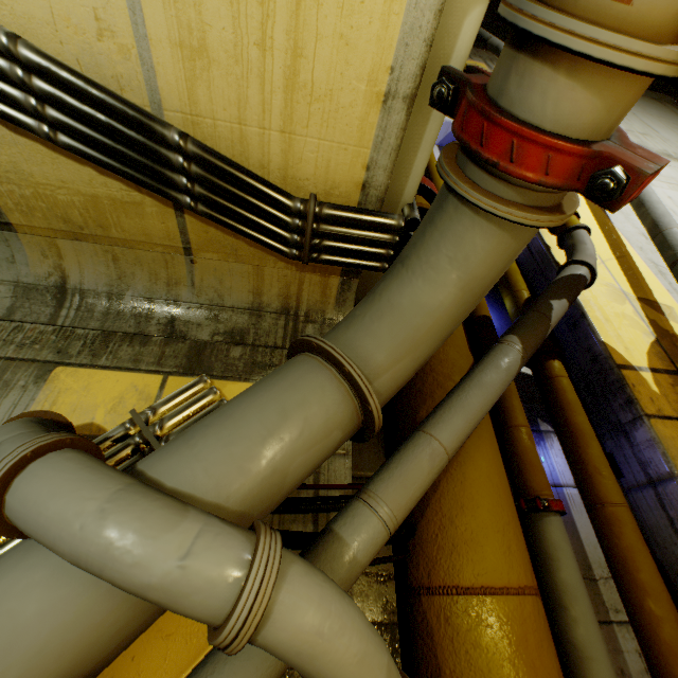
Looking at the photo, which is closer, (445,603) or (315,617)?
(315,617)

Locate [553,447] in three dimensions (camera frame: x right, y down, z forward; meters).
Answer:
(1.85, 0.94, 2.92)

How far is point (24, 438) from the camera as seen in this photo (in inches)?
45.9

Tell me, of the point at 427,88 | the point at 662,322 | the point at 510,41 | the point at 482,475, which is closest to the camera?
the point at 510,41

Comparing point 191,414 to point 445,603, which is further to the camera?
point 191,414

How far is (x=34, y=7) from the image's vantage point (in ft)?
4.37

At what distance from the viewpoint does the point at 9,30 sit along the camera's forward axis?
134 cm

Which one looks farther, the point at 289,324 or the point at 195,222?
the point at 289,324

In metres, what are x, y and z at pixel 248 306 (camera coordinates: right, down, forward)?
(-0.67, -0.24, 2.51)

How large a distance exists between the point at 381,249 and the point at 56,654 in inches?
84.6

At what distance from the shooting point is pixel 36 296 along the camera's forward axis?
2.31 m

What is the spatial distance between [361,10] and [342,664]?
2.29 m

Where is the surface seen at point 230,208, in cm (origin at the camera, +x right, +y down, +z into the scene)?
(-61, -73, 190)

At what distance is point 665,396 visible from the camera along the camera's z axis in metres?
2.89

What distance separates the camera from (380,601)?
207cm

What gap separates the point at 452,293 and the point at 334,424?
0.84 m

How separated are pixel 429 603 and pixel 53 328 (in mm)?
2768

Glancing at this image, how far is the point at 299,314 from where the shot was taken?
2.57 metres

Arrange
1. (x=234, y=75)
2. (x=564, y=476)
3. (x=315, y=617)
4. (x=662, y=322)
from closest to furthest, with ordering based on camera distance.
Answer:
(x=315, y=617), (x=234, y=75), (x=564, y=476), (x=662, y=322)

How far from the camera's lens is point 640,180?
1.12m

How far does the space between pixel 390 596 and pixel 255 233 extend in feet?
7.78

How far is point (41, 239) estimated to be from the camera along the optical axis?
2195 millimetres

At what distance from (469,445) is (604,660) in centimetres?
122
